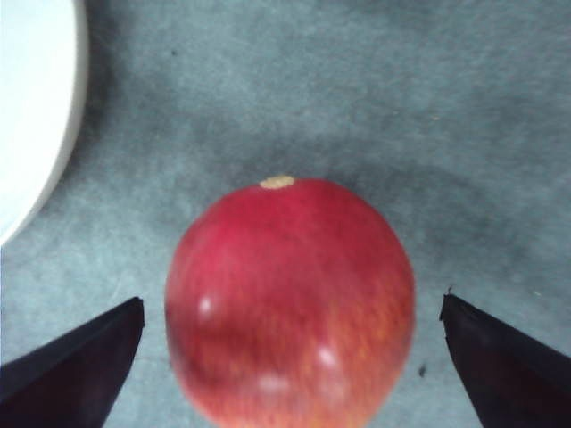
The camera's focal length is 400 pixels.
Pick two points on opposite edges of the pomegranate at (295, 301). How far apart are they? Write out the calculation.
Physical size ≈ 6.9 cm
Edge pixels: (165, 301), (414, 301)
Apparent size = 414 - 165 = 249 px
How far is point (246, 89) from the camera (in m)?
0.16
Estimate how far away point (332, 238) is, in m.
0.10
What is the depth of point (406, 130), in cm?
15.4
